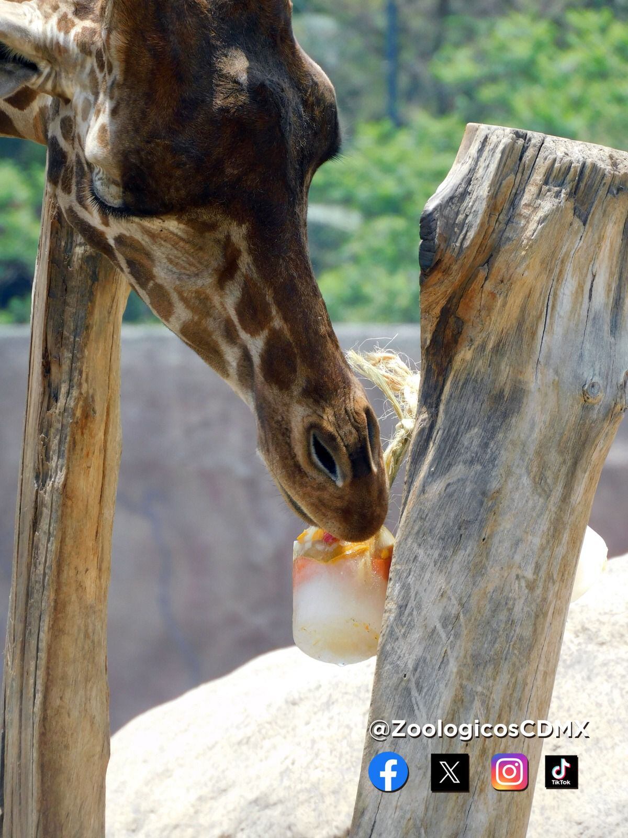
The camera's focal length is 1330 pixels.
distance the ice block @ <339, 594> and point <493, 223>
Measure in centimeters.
44 cm
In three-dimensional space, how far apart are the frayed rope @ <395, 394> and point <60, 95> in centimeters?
52 cm
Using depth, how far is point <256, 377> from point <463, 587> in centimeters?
34 cm
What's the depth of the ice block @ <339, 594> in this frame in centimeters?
147 cm
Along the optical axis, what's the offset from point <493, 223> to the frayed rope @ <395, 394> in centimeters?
26 cm
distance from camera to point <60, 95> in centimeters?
151 cm
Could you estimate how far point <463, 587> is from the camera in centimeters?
135 cm
